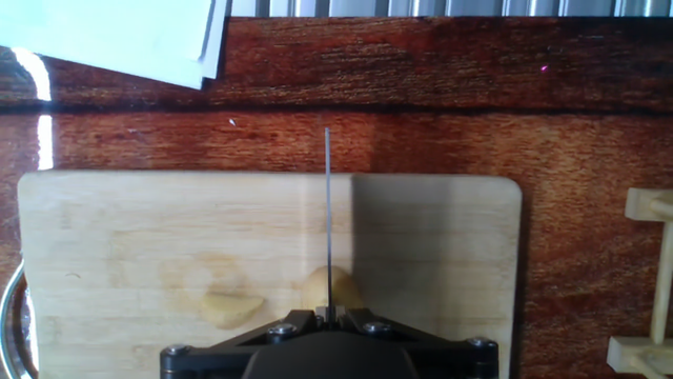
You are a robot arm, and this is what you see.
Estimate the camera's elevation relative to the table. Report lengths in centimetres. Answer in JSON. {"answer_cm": 33.0}
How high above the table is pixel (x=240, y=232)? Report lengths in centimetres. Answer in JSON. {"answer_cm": 1.8}
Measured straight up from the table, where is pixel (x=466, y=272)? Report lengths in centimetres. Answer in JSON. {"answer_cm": 1.8}
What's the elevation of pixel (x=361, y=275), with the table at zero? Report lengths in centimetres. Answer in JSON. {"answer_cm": 1.8}
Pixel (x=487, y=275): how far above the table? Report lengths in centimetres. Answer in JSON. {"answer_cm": 1.8}
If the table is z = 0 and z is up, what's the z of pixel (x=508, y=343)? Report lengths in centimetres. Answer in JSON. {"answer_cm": 1.7}
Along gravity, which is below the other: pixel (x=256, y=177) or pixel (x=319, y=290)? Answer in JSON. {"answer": "pixel (x=256, y=177)"}
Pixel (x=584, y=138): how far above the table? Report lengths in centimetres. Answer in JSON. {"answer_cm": 0.0}
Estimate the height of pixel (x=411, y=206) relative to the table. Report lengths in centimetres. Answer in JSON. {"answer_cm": 1.7}
